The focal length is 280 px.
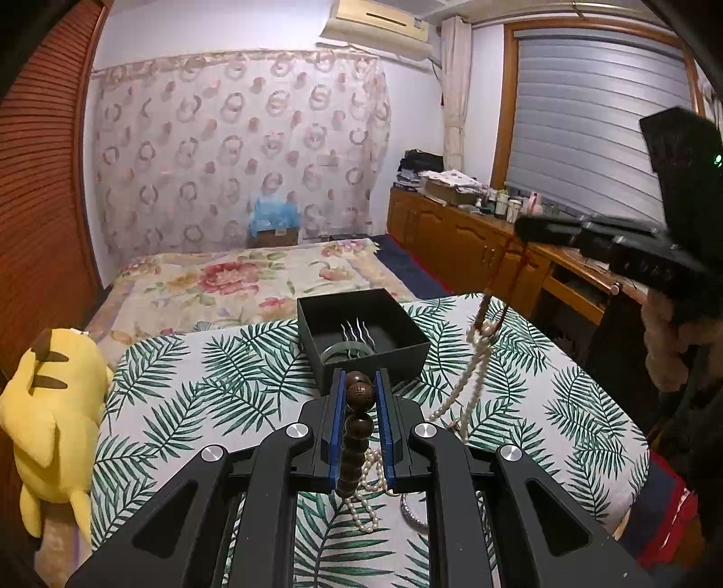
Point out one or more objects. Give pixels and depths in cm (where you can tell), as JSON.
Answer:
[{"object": "silver bangle", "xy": [411, 516]}, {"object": "bed", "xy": [235, 284], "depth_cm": 104.0}, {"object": "tangled pearl necklace", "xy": [470, 375]}, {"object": "yellow plush toy", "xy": [49, 407]}, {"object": "black jewelry box", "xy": [361, 339], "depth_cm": 38.1}, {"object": "red cord", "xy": [519, 267]}]

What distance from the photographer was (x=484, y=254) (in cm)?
150.3

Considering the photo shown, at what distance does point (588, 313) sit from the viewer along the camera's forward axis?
954mm

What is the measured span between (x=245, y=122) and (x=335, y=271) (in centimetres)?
135.3

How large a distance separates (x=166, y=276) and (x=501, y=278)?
5.562ft

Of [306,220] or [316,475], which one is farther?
[306,220]

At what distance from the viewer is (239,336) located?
1.188 feet

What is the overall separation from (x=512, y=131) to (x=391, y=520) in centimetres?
224.8

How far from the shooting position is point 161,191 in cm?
146.3

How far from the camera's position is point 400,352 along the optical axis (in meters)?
0.294

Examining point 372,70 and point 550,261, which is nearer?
point 550,261

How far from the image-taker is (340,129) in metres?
1.794

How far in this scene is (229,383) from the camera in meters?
0.293

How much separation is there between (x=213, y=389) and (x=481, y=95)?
8.043 ft

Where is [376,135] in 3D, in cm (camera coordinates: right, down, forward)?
(12.4, -137.8, 191.3)

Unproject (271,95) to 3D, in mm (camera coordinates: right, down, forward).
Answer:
(-633, -1494, 1463)

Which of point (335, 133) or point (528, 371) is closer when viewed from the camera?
point (528, 371)

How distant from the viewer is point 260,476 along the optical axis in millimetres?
58
